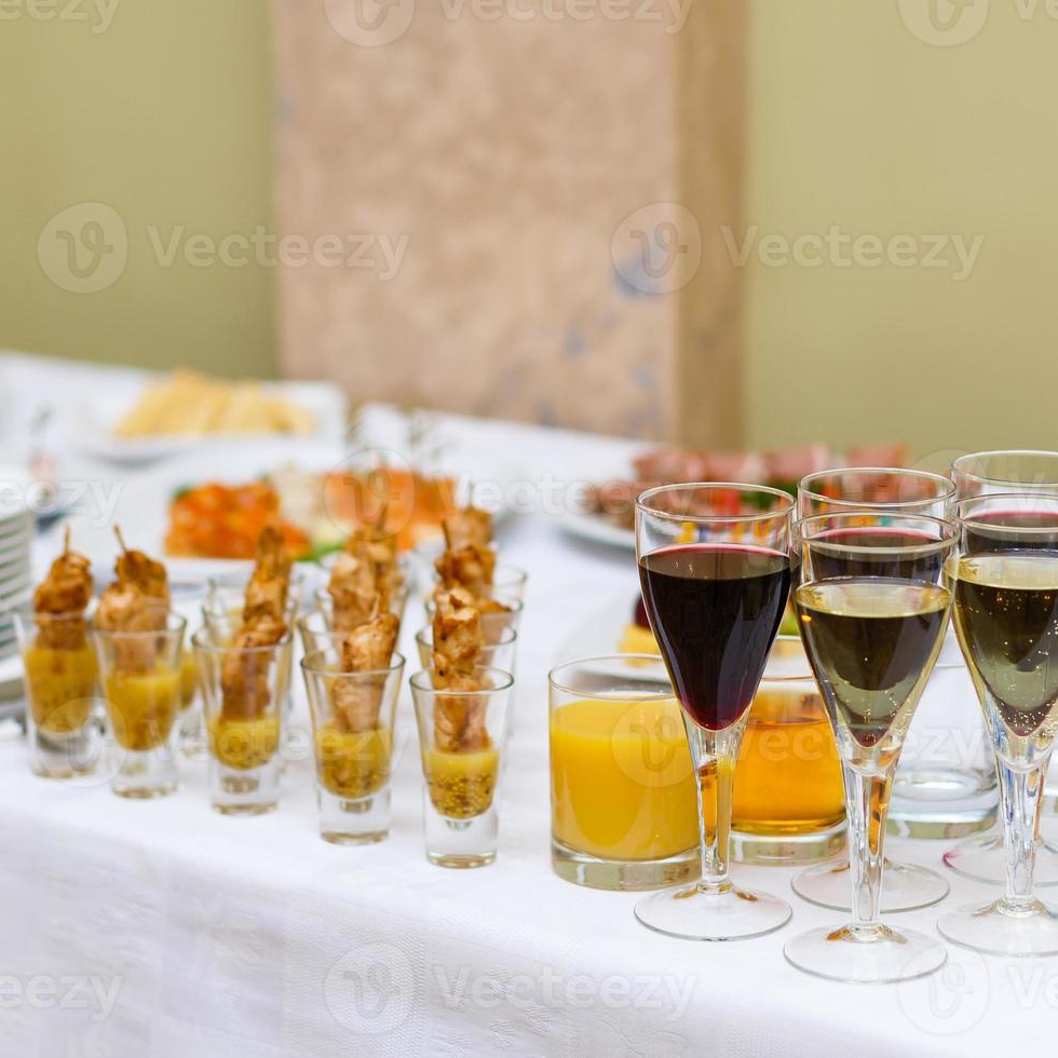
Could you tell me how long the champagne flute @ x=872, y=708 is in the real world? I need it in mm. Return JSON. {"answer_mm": 176}
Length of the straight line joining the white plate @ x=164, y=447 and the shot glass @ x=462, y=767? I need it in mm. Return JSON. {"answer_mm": 971}
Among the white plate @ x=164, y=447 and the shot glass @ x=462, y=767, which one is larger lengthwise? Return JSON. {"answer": "white plate"}
